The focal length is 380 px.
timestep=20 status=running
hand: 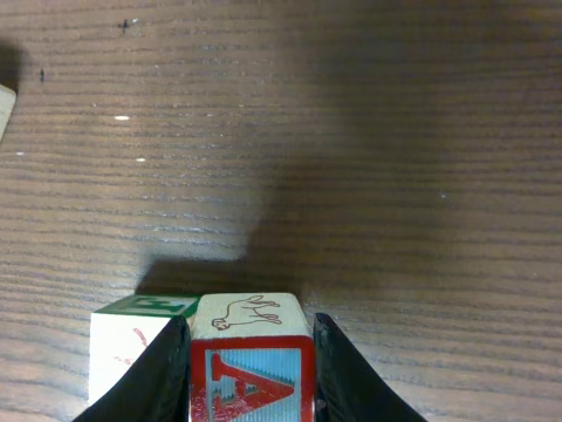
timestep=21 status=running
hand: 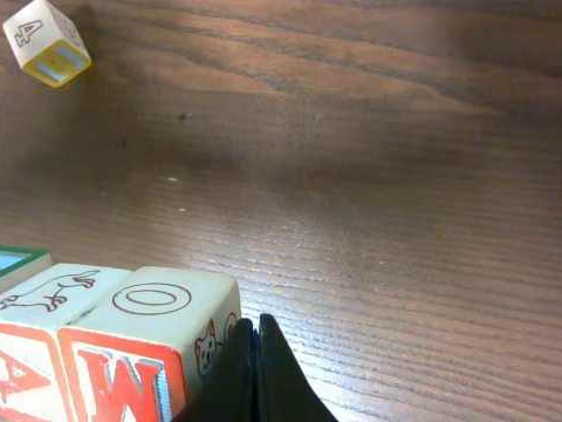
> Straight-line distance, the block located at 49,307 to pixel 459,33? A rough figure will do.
209 mm
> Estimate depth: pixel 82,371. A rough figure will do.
75 mm
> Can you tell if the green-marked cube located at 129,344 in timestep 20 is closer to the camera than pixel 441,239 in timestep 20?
yes
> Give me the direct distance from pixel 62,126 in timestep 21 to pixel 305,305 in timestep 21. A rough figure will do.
177 mm
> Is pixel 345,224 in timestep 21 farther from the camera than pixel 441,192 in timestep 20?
yes
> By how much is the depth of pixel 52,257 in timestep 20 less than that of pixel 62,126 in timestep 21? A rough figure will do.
81 mm
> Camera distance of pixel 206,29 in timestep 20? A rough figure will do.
137 mm
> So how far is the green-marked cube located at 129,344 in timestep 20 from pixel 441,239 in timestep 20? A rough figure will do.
103 mm
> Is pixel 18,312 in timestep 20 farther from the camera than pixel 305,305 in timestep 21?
no
